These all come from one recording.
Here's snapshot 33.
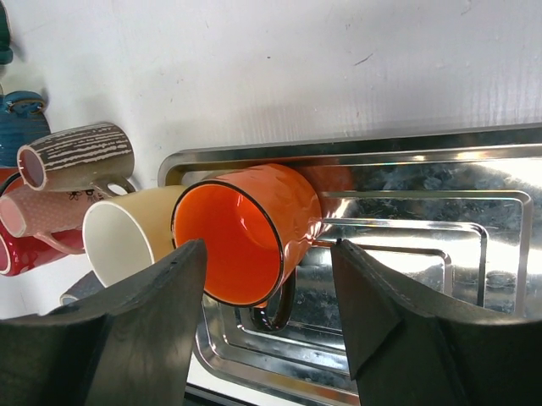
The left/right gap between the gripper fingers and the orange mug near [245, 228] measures 0.9 in to the left.
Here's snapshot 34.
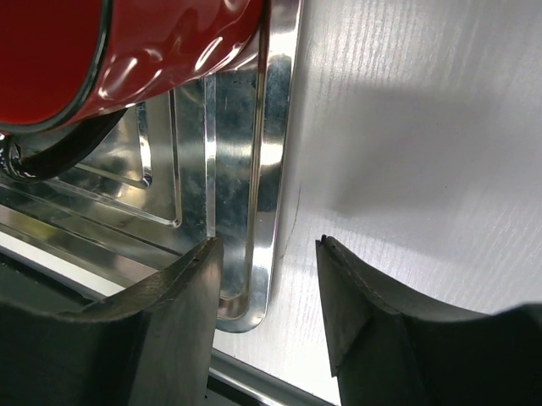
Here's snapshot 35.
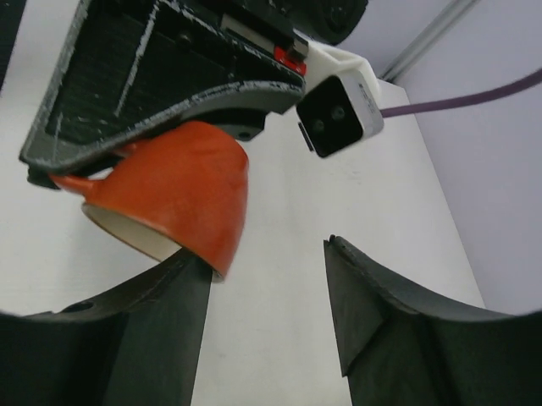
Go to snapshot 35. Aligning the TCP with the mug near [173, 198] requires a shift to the left.
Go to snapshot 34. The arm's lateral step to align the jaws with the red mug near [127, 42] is 1.1 in to the left.
